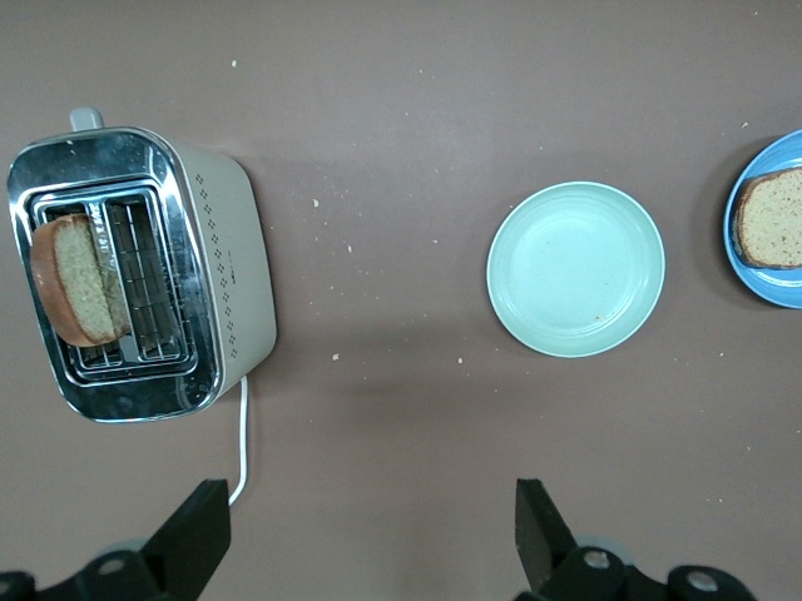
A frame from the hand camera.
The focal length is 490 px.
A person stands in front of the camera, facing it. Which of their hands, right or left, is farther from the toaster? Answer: left
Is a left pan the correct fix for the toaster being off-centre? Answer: yes
